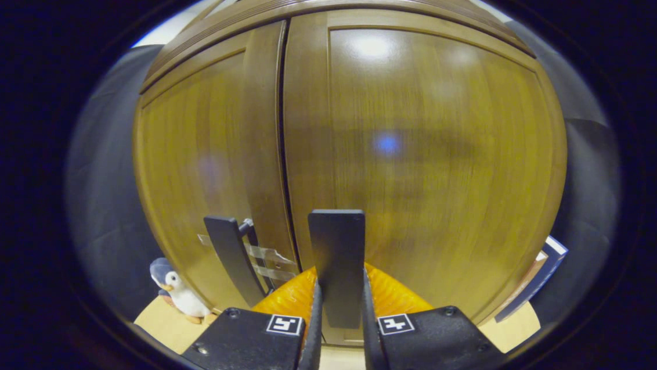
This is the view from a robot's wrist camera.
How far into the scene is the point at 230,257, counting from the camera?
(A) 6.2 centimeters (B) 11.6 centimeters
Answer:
B
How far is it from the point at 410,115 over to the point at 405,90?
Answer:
2.0 centimeters
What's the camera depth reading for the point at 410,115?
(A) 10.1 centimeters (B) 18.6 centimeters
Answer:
A
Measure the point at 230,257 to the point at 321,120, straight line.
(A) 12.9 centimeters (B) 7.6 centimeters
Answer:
A
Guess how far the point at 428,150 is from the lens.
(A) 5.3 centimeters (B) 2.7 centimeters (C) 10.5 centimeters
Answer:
C
